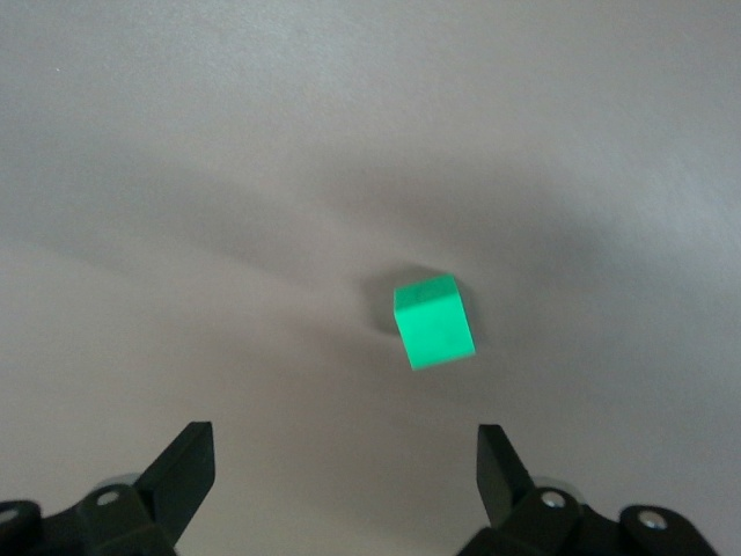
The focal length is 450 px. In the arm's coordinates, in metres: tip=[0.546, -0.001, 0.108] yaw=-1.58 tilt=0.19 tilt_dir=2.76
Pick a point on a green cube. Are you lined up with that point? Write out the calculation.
Green cube: pixel (428, 307)
Going straight down, the gripper lands at: (368, 343)
Gap right in the image ~ 0.033 m
Gap up in the image ~ 0.033 m
Image right, in the arm's axes = (cos(yaw), sin(yaw)) = (cos(-1.58), sin(-1.58)) = (-0.009, -1.000)
Image up, in the arm's axes = (-sin(yaw), cos(yaw)) = (1.000, -0.009)
Move = gap right * image right + gap up * image up = 0.033 * (-0.009, -1.000) + 0.033 * (1.000, -0.009) = (0.033, -0.033) m
New position = tip + move = (0.546, -0.001) + (0.033, -0.033) = (0.579, -0.034) m
Distance to move = sqrt(0.033**2 + (-0.033)**2) = 0.047 m
Lined up (within 0.02 m)? 0.047 >= 0.02, so no
